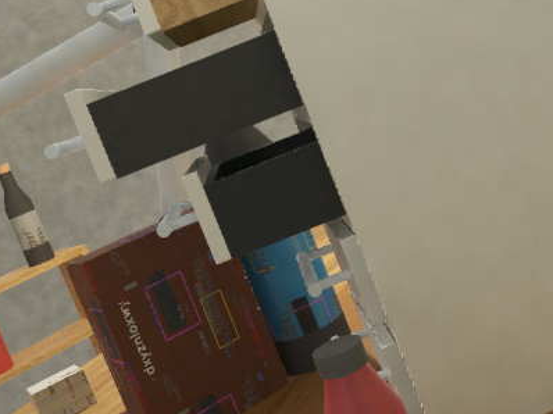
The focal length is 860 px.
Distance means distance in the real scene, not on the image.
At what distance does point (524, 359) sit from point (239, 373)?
33.6cm

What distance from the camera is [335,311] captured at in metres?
0.921

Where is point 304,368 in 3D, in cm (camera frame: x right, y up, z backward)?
(3.0, -17.1, -91.2)

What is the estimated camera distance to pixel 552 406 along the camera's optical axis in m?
0.631

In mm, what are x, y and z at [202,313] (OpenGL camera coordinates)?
(-74, -106, -860)

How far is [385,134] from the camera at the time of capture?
602mm

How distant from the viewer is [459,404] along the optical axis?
0.628 m

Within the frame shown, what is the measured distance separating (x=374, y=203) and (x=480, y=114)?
0.319 ft

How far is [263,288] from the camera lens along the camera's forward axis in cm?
90.5

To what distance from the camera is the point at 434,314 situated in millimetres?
619

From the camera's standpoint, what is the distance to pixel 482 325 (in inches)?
24.48

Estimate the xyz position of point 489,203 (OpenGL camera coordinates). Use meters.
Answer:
(0.152, 0.003, -0.611)

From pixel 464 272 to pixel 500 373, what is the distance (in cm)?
7.9

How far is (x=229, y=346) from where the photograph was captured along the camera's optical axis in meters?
0.872

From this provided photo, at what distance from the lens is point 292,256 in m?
0.896
